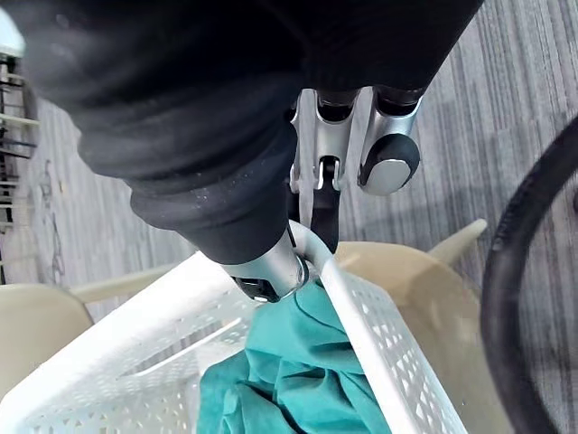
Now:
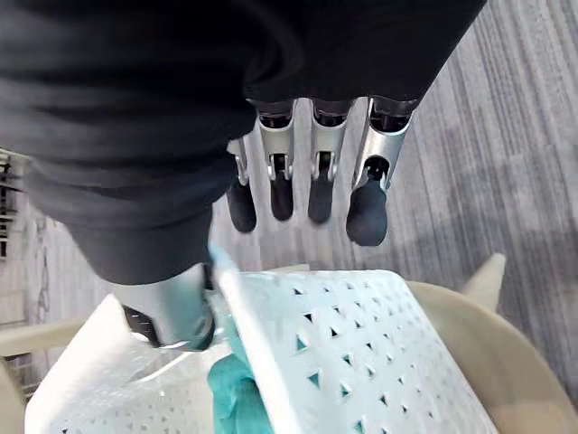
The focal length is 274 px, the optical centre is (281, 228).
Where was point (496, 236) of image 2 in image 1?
[480, 203]
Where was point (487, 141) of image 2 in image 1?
[478, 116]
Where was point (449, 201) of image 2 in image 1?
[441, 172]
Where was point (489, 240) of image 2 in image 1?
[474, 207]
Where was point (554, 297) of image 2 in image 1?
[524, 256]
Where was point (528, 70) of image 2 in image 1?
[521, 47]
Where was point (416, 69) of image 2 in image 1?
on the gripper
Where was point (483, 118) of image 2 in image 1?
[477, 94]
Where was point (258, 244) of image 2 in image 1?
hidden
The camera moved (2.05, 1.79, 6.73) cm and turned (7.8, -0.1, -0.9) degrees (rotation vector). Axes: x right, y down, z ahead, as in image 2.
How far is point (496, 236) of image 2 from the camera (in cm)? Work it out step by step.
In image 1: (480, 203)
Lens distortion: small
With the camera's turn undone = (480, 203) rotated by (-7.8, 0.1, 0.9) degrees = (480, 243)
Disparity in x = 480 - 496 = -16 px
Pixels from centre = 480 - 281 = 199 px
Depth = (focal length · move right - pixels from centre · move ahead) / disparity = (274 · 2.05 - 199 · 6.73) / (-16) = (561.7 - 1339.27) / (-16) = -777.57 / (-16) = 48.6 cm
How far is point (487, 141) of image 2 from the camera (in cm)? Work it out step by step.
In image 1: (478, 116)
Lens distortion: small
With the camera's turn undone = (478, 116) rotated by (-7.8, 0.1, 0.9) degrees = (472, 160)
Disparity in y = 160 - 141 = 19 px
Pixels from centre = 160 - 228 = -68 px
Depth = (focal length · move down - pixels from centre · move ahead) / disparity = (274 · 1.79 - (-68) · 6.73) / 19 = (490.46 - (-457.64)) / 19 = 948.1 / 19 = 49.9 cm
